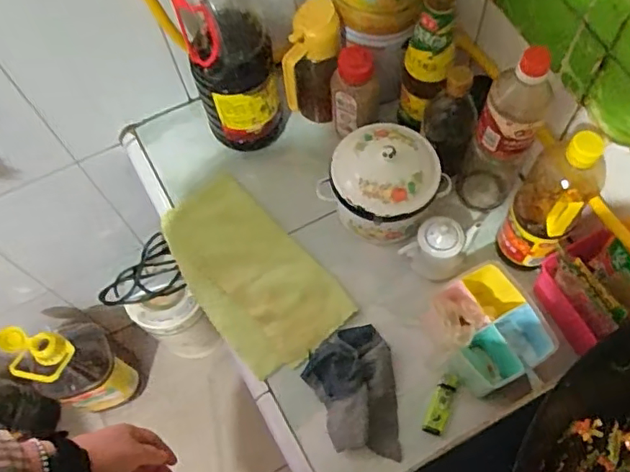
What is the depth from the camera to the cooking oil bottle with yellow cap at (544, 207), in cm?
71.2
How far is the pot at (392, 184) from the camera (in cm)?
79.6
